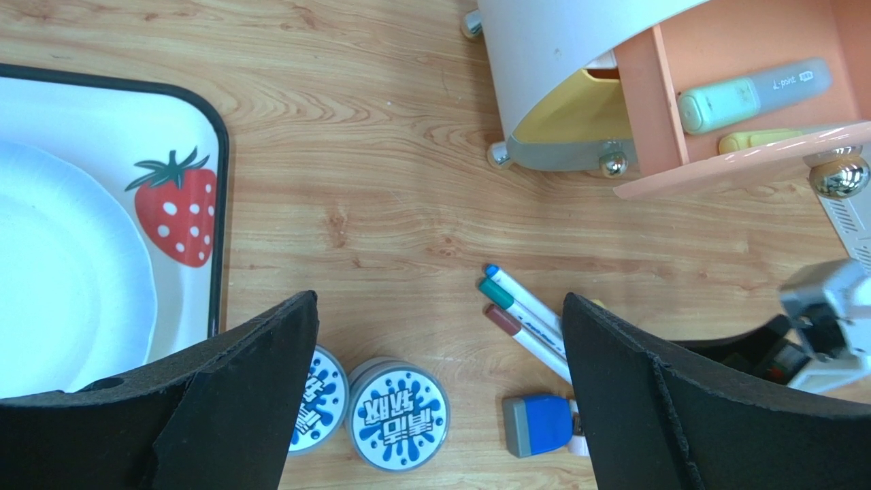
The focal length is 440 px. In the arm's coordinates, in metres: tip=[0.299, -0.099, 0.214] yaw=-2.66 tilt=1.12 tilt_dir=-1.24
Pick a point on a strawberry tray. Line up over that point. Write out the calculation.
Strawberry tray: pixel (137, 131)
Spot straight below the gripper: (361, 327)
Error right in the picture: about -0.166 m
Error up in the picture: about 0.132 m
Picture right, in the arm's axes = (cos(yaw), sin(yaw)) = (cos(-2.66), sin(-2.66)) = (-0.886, -0.463)
Picture up, in the arm's axes = (-sin(yaw), cos(yaw)) = (0.463, -0.886)
Move = error right * picture right + error up * picture up = -0.166 * (-0.886, -0.463) + 0.132 * (0.463, -0.886) = (0.208, -0.040) m
Goal = tip + move = (0.299, -0.099) + (0.208, -0.040) = (0.507, -0.139) m
Distance to move = sqrt(0.208^2 + (-0.040)^2) = 0.212 m
Lined up to begin with (within 0.02 m)? 0.212 >= 0.02, so no
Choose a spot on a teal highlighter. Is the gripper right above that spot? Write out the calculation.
Teal highlighter: pixel (718, 104)
Spot straight below the gripper: (361, 327)
Error right in the picture: about 0.142 m
Error up in the picture: about 0.104 m
Picture right, in the arm's axes = (cos(yaw), sin(yaw)) = (cos(-2.66), sin(-2.66)) = (-0.886, -0.463)
Picture up, in the arm's axes = (-sin(yaw), cos(yaw)) = (0.463, -0.886)
Move = error right * picture right + error up * picture up = 0.142 * (-0.886, -0.463) + 0.104 * (0.463, -0.886) = (-0.078, -0.158) m
Goal = tip + move = (0.299, -0.099) + (-0.078, -0.158) = (0.221, -0.257) m
Distance to move = sqrt((-0.078)^2 + (-0.158)^2) = 0.176 m
Lined up (within 0.02 m)? 0.176 >= 0.02, so no
